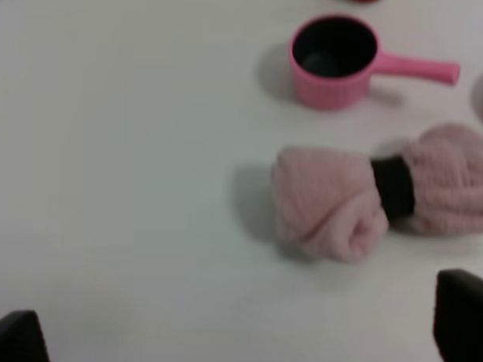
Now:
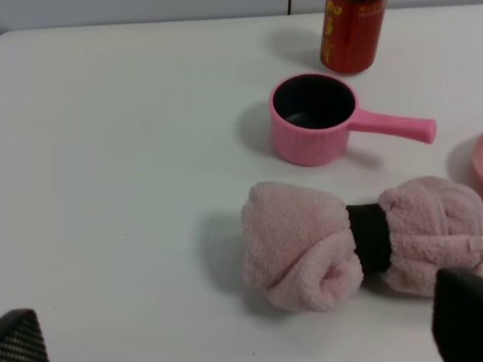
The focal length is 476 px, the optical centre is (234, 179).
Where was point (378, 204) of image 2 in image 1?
[401, 158]
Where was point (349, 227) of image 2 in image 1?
[374, 184]
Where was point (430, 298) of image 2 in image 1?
[452, 238]
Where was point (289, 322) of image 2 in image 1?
[321, 269]
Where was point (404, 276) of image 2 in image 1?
[427, 223]
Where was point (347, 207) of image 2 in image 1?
[371, 163]
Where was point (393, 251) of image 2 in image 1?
[416, 203]
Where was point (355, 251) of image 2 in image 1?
[380, 204]
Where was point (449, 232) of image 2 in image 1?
[471, 183]
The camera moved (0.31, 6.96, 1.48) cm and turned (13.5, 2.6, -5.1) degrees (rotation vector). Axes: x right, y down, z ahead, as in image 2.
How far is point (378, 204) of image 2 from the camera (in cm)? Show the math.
Same point in image 1: (401, 158)
Lens distortion: small
Corrected for the turn = (401, 158) rotated by (-13.5, -2.6, 5.1) degrees = (376, 285)
Disparity in y = 285 - 204 = 81 px
Pixels from centre = 285 - 179 = 106 px
Depth = (focal length * move down - pixels from centre * move ahead) / disparity = (476 * 6.96 - 106 * 1.48) / 81 = (3312.96 - 156.88) / 81 = 3156.08 / 81 = 39.0 cm
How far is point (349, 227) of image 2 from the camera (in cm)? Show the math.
Same point in image 1: (374, 184)
Lens distortion: small
Corrected for the turn = (374, 184) rotated by (-13.5, -2.6, 5.1) degrees = (349, 310)
Disparity in y = 310 - 227 = 83 px
Pixels from centre = 310 - 179 = 131 px
Depth = (focal length * move down - pixels from centre * move ahead) / disparity = (476 * 6.96 - 131 * 1.48) / 83 = (3312.96 - 193.88) / 83 = 3119.08 / 83 = 37.6 cm
